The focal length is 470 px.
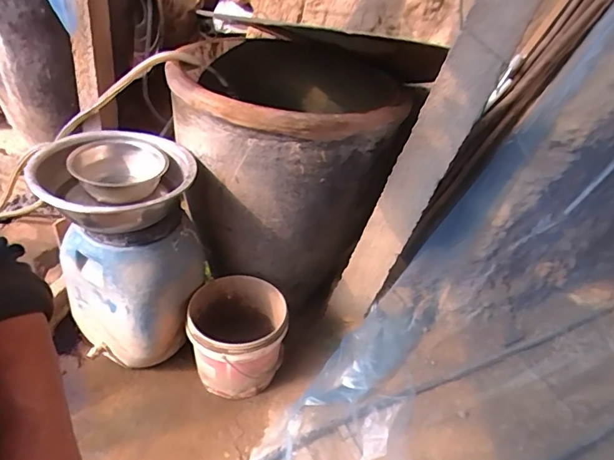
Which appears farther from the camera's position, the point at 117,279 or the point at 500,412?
the point at 500,412

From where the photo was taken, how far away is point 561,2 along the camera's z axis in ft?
4.33

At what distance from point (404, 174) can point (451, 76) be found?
308 mm

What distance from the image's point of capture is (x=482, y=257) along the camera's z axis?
5.118 feet

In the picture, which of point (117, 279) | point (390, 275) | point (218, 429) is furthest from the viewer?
point (390, 275)

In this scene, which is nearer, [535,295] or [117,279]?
[117,279]

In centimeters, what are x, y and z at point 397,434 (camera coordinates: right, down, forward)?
(26.3, 59.6, 136.5)

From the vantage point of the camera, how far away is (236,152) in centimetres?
134.0

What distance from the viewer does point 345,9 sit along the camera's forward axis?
7.658 feet

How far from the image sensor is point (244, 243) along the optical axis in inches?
60.73

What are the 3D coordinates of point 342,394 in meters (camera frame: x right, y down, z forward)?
(0.115, 0.528, 1.497)

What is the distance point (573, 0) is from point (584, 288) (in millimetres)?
1063

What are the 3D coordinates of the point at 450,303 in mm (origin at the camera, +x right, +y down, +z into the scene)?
(516, 267, 1686)

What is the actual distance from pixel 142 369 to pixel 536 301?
60.20 inches

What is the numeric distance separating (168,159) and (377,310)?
2.879 ft

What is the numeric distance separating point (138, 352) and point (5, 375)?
4.171 feet

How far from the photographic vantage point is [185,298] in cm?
144.5

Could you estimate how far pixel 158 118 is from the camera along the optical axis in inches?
95.14

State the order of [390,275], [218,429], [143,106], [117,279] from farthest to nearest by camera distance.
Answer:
[143,106], [390,275], [218,429], [117,279]

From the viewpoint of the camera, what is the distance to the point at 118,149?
1489 millimetres

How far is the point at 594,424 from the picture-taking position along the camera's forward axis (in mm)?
1427

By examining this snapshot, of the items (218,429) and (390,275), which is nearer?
(218,429)

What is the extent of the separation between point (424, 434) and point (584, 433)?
489mm
